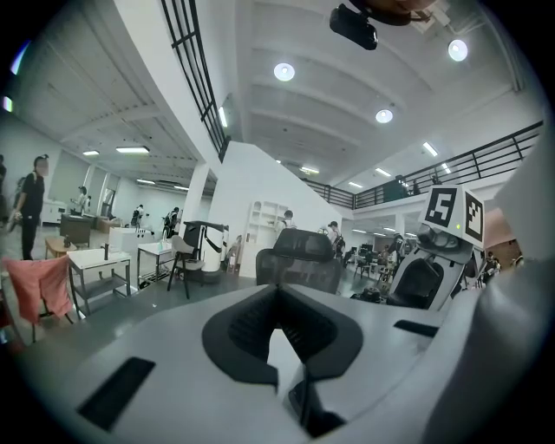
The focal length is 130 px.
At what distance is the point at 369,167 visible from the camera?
5915mm

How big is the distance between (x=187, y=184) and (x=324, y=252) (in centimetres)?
617.9

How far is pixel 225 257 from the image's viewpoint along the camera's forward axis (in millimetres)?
2960

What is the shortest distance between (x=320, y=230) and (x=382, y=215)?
9.105ft

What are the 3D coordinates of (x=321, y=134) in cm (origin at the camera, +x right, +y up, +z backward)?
(212.8, 386.9, -531.5)

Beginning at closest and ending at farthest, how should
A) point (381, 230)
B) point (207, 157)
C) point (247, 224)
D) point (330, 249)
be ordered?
point (330, 249) → point (207, 157) → point (247, 224) → point (381, 230)

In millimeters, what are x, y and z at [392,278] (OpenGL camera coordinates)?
(3395, -1761, -2867)

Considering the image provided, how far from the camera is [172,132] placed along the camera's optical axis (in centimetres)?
193.3

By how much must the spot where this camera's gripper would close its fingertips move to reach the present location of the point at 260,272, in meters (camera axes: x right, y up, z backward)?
(-0.092, -0.258, -0.605)

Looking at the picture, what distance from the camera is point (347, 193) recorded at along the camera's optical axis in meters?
5.939

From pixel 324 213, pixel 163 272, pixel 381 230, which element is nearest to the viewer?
pixel 163 272

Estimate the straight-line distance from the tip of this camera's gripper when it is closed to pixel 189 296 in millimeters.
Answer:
2147

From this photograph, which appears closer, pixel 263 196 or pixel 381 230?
pixel 263 196

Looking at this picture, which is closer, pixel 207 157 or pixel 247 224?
pixel 207 157

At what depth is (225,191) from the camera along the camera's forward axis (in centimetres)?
353.8

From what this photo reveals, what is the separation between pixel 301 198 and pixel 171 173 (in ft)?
16.296

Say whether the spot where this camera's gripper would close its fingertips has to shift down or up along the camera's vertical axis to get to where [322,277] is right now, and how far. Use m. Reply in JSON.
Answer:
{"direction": "down", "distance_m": 0.295}

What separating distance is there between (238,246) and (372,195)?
18.728 feet

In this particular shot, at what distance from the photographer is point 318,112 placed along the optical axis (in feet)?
14.109

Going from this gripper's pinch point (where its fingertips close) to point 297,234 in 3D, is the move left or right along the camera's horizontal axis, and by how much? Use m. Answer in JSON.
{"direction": "right", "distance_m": 0.127}

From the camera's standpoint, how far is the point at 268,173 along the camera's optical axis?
12.319 ft

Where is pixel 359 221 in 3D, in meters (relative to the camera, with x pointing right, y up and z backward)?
(4.082, -0.161, -5.750)

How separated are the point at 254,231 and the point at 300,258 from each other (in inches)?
108.24

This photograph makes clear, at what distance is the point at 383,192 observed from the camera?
4310mm

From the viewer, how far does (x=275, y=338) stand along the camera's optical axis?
0.362 metres

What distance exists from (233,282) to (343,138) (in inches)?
274.86

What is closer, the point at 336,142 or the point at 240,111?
the point at 240,111
